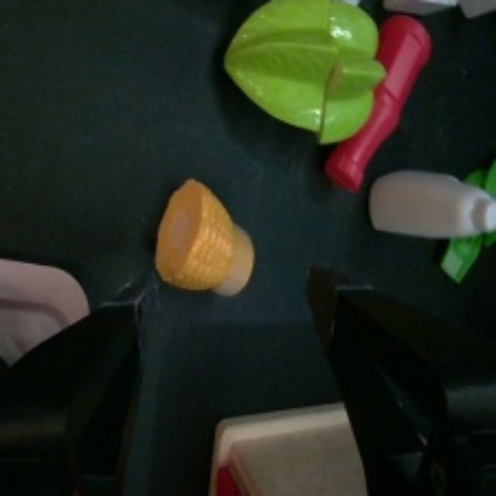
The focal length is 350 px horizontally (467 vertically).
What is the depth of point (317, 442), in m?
0.22
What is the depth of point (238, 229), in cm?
17.4
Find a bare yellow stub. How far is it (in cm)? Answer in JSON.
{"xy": [200, 246], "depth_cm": 15.1}
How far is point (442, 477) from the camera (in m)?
0.07
